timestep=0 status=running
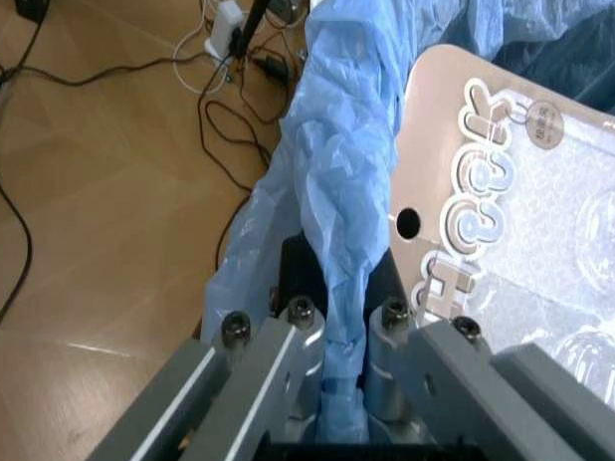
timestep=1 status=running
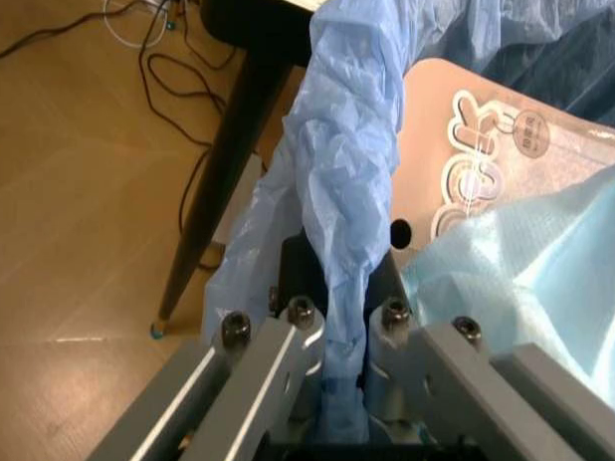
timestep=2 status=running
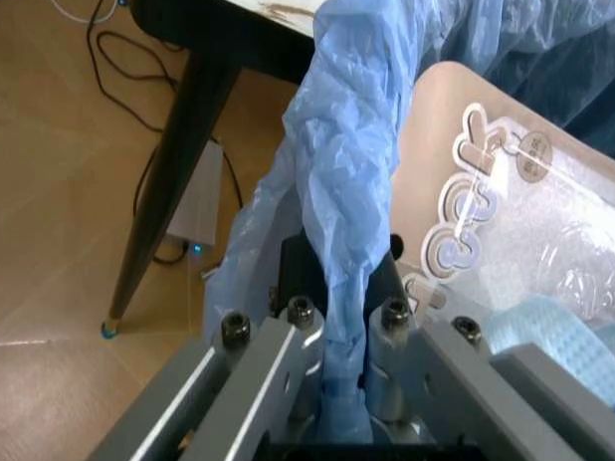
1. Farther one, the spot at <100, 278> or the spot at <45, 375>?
spot at <100, 278>
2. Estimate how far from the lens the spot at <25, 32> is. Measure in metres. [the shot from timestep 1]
0.839
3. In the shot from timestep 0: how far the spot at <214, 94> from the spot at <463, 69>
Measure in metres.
1.103
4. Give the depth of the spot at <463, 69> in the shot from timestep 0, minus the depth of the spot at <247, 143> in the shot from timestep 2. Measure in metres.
-0.953
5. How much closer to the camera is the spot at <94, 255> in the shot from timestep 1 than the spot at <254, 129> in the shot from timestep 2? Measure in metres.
0.346
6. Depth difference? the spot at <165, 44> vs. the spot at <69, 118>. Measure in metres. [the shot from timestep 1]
0.202
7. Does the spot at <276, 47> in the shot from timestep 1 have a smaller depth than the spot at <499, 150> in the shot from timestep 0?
no
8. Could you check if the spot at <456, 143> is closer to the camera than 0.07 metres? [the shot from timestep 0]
no
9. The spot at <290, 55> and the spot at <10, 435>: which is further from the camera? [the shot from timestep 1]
spot at <10, 435>
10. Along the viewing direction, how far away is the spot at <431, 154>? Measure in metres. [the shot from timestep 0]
0.120
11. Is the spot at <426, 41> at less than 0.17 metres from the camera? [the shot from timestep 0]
yes
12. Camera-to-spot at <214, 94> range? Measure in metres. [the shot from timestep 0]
1.107
